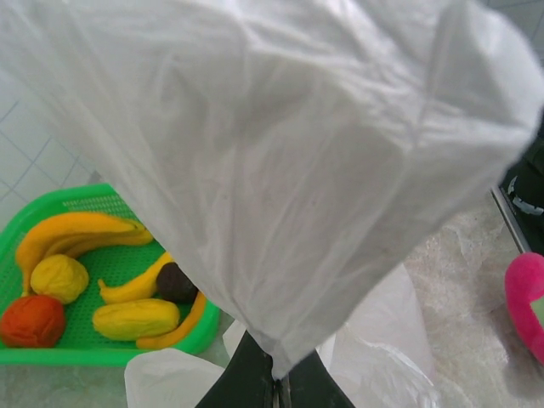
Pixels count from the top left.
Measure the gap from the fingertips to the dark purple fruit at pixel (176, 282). 35.8 centimetres
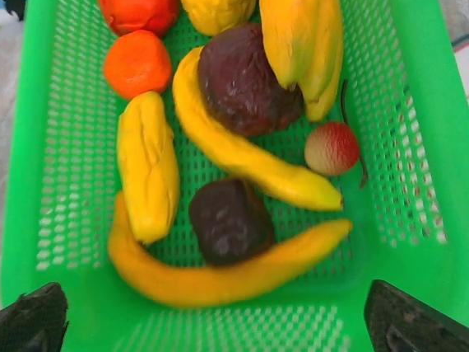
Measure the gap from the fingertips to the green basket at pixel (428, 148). 13.5 centimetres
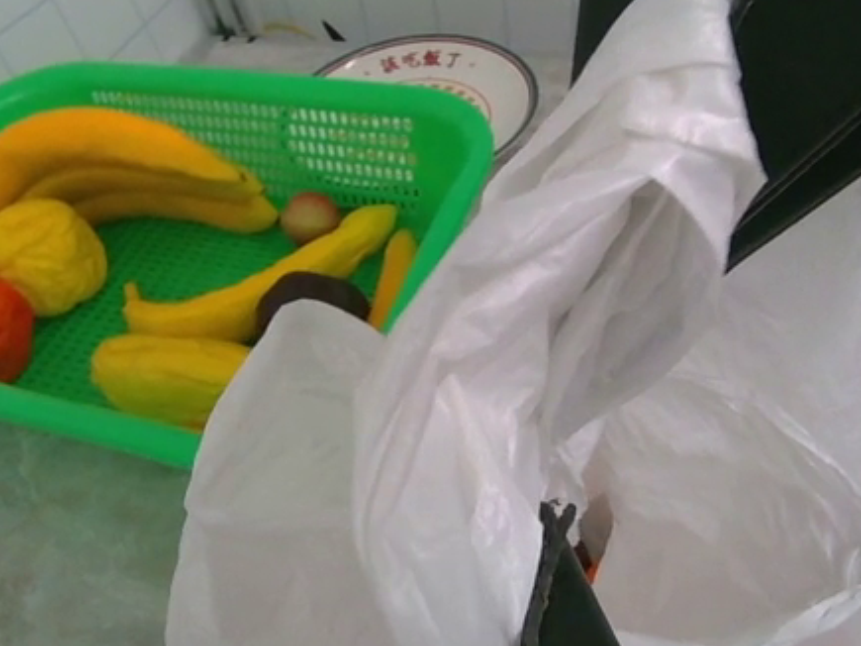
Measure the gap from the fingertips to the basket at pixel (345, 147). 43.9 centimetres
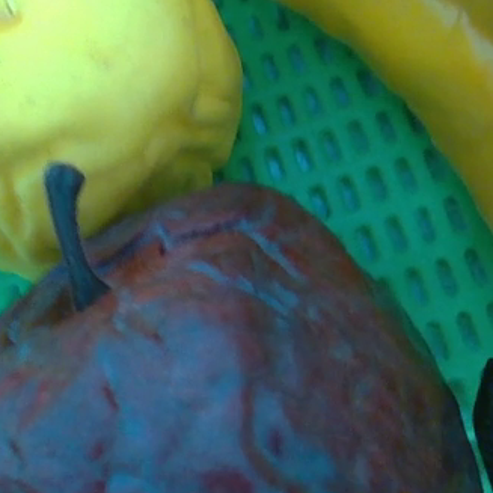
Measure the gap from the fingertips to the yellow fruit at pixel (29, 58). 5.9 centimetres
